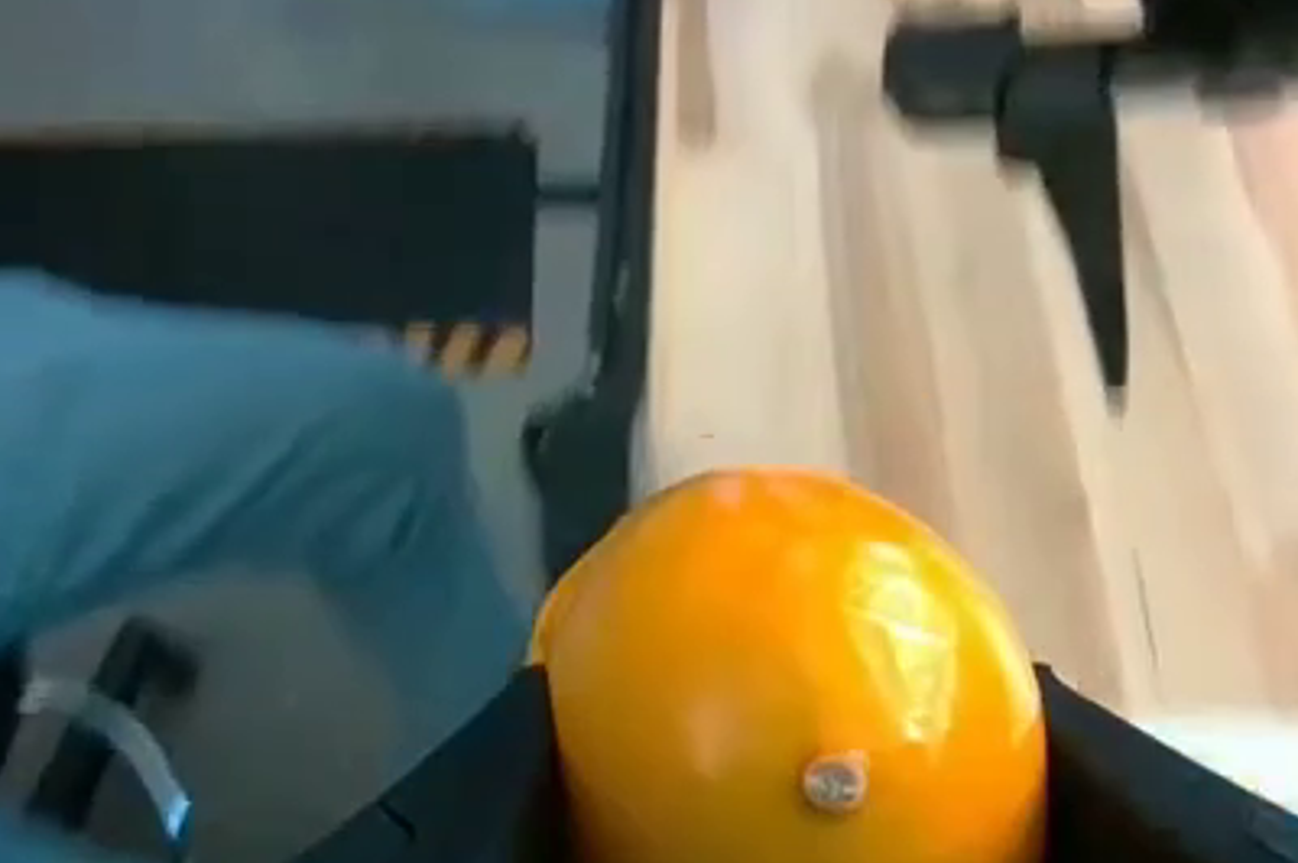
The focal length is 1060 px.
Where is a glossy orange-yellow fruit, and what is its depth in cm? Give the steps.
Pixel: (783, 653)
Endpoints: (574, 820), (1044, 760)
Size in the image = sqrt((1044 - 574)**2 + (820 - 760)**2) = 474 px
Physical size ~ 3.9 cm
Depth = focal length * physical size / size in the image = 1060 * 3.9 / 474 = 8.7 cm
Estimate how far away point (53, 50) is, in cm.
177.6
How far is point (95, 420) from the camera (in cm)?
55.7
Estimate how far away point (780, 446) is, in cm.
34.7
